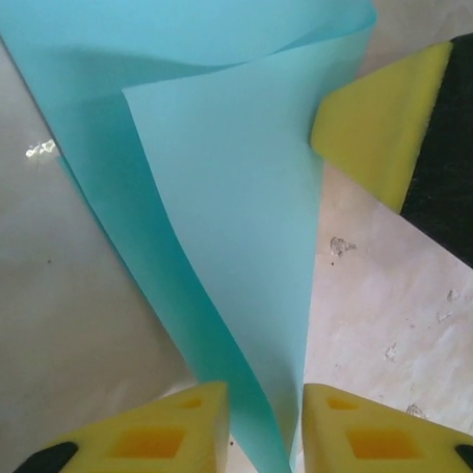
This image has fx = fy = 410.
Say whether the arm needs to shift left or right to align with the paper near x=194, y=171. left
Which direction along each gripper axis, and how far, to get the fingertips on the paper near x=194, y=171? 1.7 cm to the left, 4.7 cm up and 2.5 cm forward
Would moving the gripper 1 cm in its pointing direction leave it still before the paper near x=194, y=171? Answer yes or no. yes
